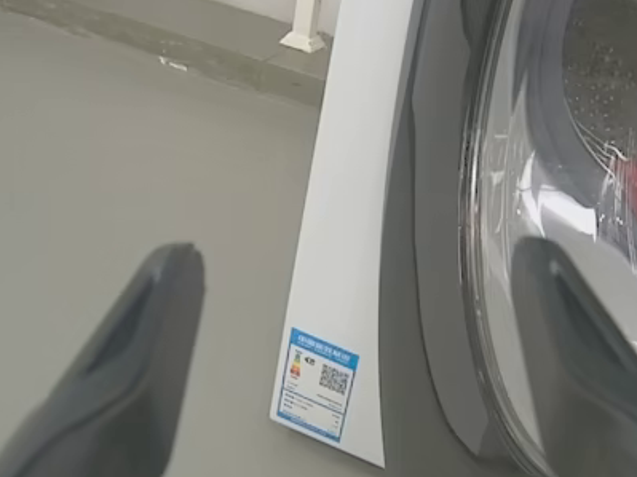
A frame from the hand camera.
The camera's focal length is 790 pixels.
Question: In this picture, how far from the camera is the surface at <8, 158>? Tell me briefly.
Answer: The range from the camera to the surface at <8, 158> is 109.0 cm.

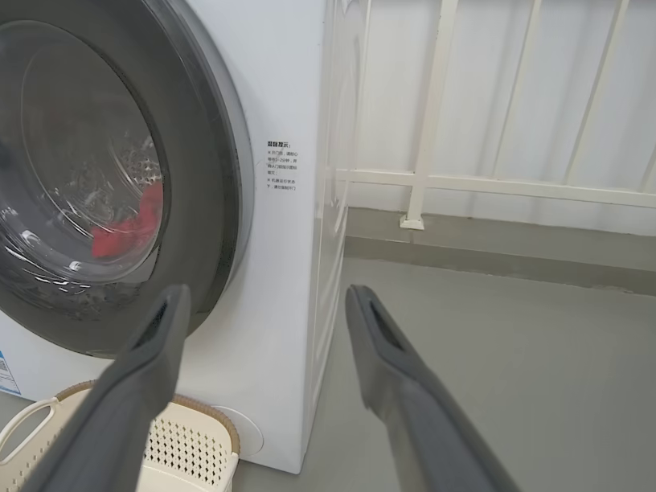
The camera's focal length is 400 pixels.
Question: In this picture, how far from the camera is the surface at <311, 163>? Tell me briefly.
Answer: The range from the camera to the surface at <311, 163> is 36.1 cm.

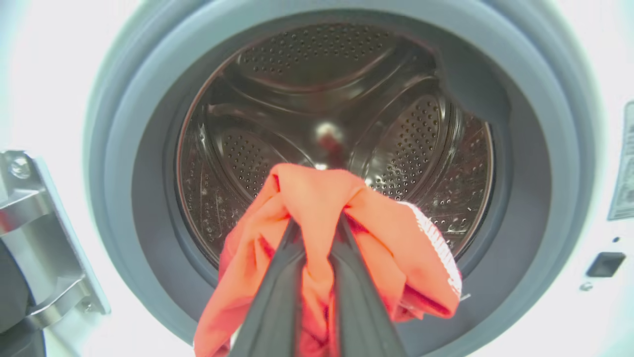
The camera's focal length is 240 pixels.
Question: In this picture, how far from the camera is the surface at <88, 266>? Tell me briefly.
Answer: The range from the camera to the surface at <88, 266> is 17.0 cm.

